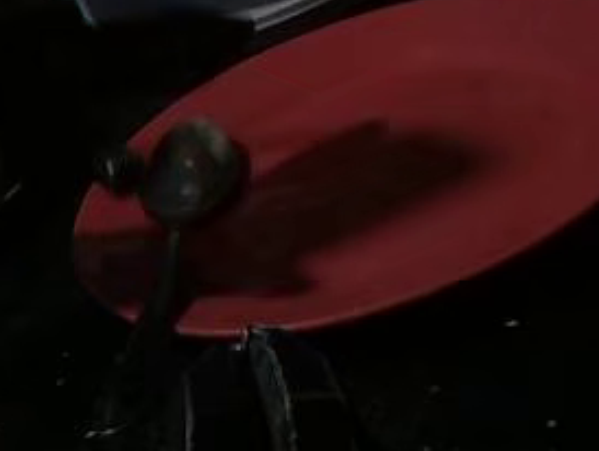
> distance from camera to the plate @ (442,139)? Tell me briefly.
About 33.1 centimeters from the camera.
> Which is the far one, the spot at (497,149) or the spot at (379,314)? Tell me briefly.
Looks like the spot at (497,149).
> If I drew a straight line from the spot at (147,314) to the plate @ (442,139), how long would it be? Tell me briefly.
roughly 12.6 centimeters
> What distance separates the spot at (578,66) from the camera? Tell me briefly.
About 32.6 centimeters.
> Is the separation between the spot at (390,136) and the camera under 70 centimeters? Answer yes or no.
Yes.
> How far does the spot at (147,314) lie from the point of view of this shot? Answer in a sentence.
Its depth is about 28.4 centimeters.
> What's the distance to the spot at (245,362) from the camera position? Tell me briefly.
Maybe 9.5 centimeters.
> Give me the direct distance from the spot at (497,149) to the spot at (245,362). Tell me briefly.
Just about 23.1 centimeters.
